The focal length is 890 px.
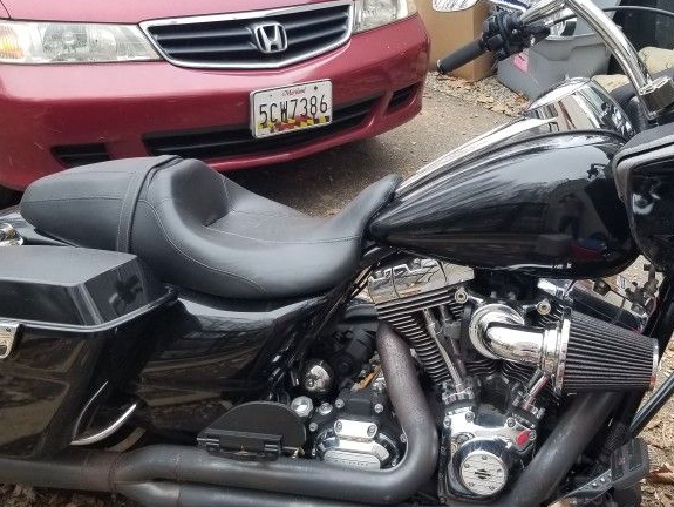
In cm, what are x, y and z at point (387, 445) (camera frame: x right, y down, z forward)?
(12, 44, 204)

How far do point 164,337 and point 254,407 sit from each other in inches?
10.0

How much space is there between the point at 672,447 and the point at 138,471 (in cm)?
157

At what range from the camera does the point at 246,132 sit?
3558 mm

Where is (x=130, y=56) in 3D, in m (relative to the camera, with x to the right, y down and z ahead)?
(-0.75, -0.72, 3.34)

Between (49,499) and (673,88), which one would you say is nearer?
(673,88)

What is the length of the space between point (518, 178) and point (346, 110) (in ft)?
7.19

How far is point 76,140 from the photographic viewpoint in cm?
333

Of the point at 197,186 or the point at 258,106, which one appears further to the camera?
the point at 258,106

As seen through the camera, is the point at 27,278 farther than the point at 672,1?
No

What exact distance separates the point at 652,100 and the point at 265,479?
3.89 feet

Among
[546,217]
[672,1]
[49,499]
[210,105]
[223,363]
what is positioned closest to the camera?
[546,217]

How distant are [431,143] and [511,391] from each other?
3085mm

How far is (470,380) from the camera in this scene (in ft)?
6.44

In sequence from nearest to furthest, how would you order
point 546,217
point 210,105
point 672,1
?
point 546,217 → point 210,105 → point 672,1

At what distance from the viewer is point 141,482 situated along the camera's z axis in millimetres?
2187

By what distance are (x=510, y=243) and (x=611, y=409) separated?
45 centimetres

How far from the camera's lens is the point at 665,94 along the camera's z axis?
171 cm

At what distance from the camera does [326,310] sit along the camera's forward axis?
1997mm

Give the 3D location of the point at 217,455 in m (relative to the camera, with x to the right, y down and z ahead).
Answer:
(-0.27, 0.47, 2.13)

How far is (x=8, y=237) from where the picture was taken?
7.61 feet

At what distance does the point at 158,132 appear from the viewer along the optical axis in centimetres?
340

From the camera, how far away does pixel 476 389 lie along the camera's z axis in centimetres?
196
